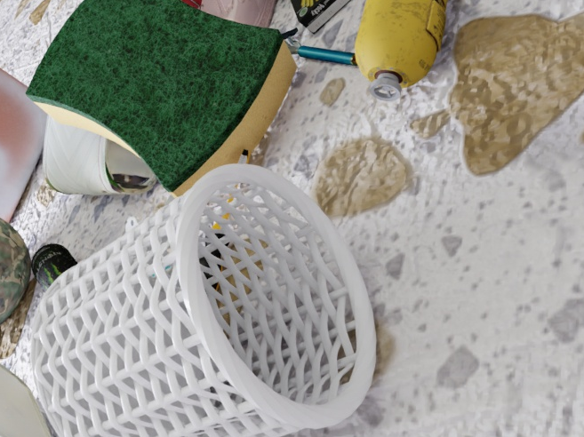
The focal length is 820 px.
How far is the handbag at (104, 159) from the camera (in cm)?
104.9
